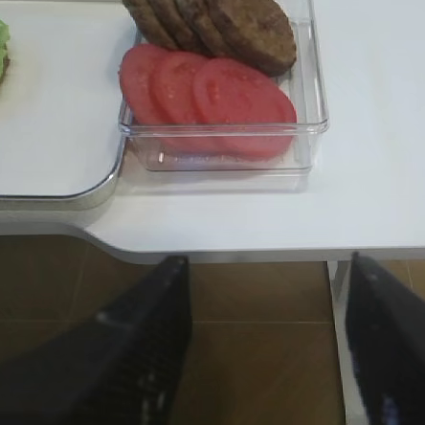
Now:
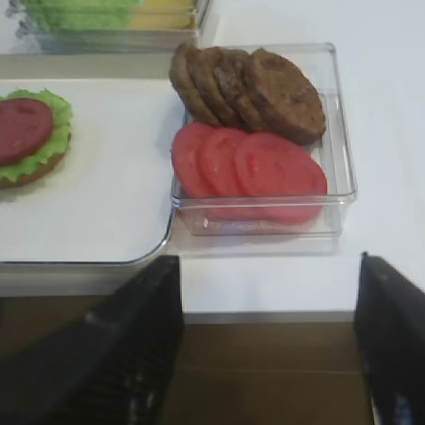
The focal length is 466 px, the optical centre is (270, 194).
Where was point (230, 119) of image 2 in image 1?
[188, 42]
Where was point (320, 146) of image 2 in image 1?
[289, 78]
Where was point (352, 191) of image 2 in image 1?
[323, 121]
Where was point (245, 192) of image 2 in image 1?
[204, 121]
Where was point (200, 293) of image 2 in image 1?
[156, 233]
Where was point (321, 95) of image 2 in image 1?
[292, 23]
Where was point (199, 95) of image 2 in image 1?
[153, 12]
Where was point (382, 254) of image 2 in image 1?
[354, 191]
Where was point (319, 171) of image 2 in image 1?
[288, 104]
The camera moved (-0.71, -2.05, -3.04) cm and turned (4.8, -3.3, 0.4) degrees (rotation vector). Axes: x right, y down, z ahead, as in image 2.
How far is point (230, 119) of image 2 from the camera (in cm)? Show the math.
In image 1: (188, 42)
Lens distortion: small
Corrected for the turn = (188, 42) rotated by (-4.8, 3.3, -0.4) degrees = (216, 86)
Disparity in y = 86 - 119 = -33 px
Pixels from centre = 86 - 194 = -108 px
Depth = (focal length * move down - pixels from centre * move ahead) / disparity = (466 * (-2.05) - (-108) * (-3.04)) / (-33) = (-955.3 - 328.32) / (-33) = -1283.62 / (-33) = 38.9 cm
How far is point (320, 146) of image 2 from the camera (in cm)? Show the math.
In image 1: (289, 78)
Lens distortion: small
Corrected for the turn = (289, 78) rotated by (-4.8, 3.3, -0.4) degrees = (315, 118)
Disparity in y = 118 - 146 = -28 px
Pixels from centre = 118 - 194 = -76 px
Depth = (focal length * move down - pixels from centre * move ahead) / disparity = (466 * (-2.05) - (-76) * (-3.04)) / (-28) = (-955.3 - 231.04) / (-28) = -1186.34 / (-28) = 42.4 cm
